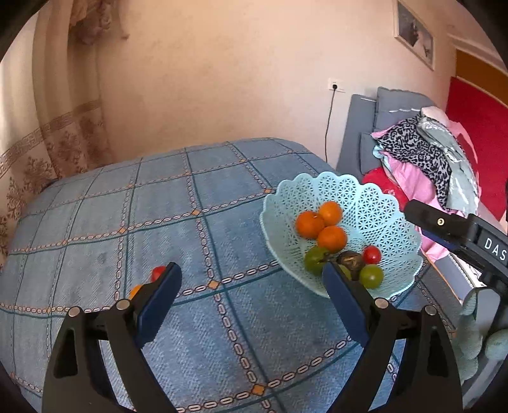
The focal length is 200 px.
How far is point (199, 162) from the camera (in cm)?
42.9
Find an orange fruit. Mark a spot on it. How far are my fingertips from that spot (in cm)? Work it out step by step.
Where the fingertips would meet: pixel (251, 260), depth ≈ 13.1 cm
Orange fruit: pixel (309, 224), depth ≈ 24.2 cm
Forward = object depth - fingertip depth = 24.2 - 13.1 = 11.1 cm
Right of the fingertips ≈ 7.4 cm
Down from the fingertips ≈ -1.6 cm
Distance = √(forward² + right² + down²) = √(11.1² + 7.4² + (-1.6)²) = 13.4 cm
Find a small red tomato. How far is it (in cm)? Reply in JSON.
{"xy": [371, 253], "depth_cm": 21.1}
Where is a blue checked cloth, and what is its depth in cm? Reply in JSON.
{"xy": [244, 340], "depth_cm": 16.2}
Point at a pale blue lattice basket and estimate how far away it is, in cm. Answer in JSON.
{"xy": [373, 220], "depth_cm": 26.0}
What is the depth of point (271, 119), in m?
1.15
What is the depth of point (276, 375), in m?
0.13
